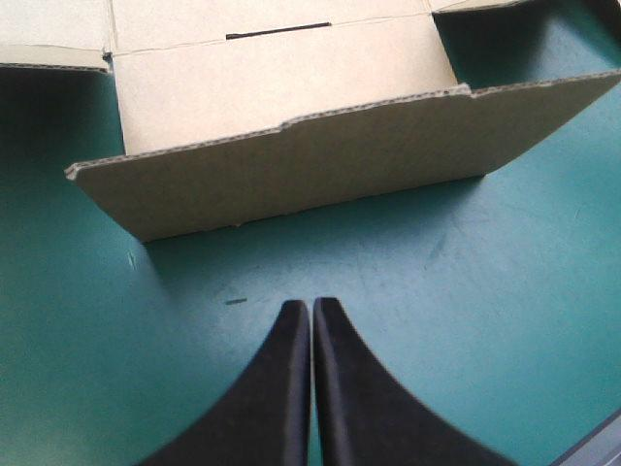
Of the spot at pixel <524, 275> and the box at <292, 146>, the more distant from the viewpoint is the spot at pixel <524, 275>.
With the spot at pixel <128, 160> set to zero depth, the spot at pixel <581, 256> sits at 10.0 cm.
Seen from the camera, the spot at pixel <387, 251> lies at a depth of 23.4 cm.
A straight line from the box at <292, 146> to the spot at pixel <343, 28> would be 14.5 cm long.
By my estimate, the spot at pixel <68, 62> is 24.8 cm from the camera.
The 3D distance between the spot at pixel <68, 62> and the spot at pixel <524, 275> comes to 25.2 cm.
From the viewpoint of this photo, the spot at pixel <343, 28> is 27.5 cm away.
Relative to the camera, the spot at pixel <402, 91> sits at a depth of 26.5 cm.
